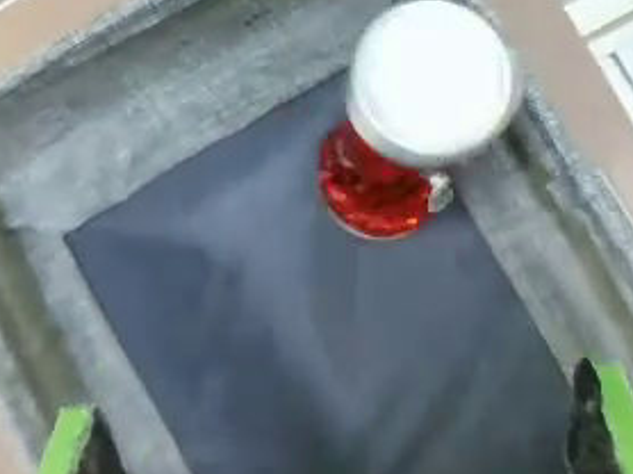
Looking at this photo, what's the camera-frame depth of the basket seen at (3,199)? 0.342 meters.
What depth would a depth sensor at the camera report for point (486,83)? 0.230 meters.
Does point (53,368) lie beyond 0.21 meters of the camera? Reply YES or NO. YES.
